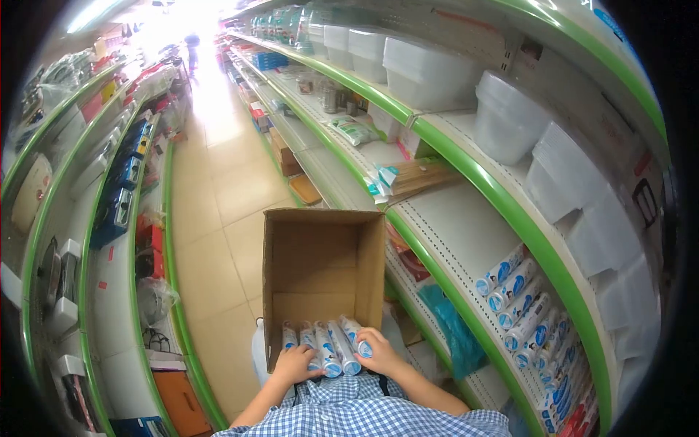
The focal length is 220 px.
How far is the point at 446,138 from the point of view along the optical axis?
1.073 feet

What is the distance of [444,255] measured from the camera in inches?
19.93

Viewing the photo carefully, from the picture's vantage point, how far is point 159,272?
99.6 centimetres

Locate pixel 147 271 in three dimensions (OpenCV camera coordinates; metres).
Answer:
(-1.143, 0.288, 0.956)

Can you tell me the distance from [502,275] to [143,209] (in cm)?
205.2

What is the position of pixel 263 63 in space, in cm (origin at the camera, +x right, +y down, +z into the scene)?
(-52.6, -114.2, 123.6)

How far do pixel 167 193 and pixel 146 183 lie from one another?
0.804 feet

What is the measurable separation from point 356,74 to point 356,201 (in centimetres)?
54.4

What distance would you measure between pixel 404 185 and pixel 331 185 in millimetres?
468

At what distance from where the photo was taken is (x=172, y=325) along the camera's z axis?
0.892m

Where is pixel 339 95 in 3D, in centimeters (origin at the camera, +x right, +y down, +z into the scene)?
(1.2, -56.8, 87.5)

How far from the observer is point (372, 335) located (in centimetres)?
41.6

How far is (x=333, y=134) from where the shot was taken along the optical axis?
0.770 m

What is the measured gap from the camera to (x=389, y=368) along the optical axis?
0.379 m

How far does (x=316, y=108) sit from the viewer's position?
906 millimetres

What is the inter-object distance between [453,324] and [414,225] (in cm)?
36.3

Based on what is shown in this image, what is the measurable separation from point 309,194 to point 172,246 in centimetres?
107.9

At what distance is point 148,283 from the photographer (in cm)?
88.7
